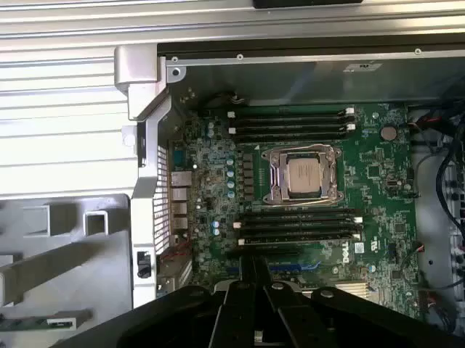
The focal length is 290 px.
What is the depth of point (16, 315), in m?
0.369
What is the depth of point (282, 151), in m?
0.362
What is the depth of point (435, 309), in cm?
34.9
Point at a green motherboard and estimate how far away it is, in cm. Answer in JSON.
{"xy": [227, 163], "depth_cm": 35.8}
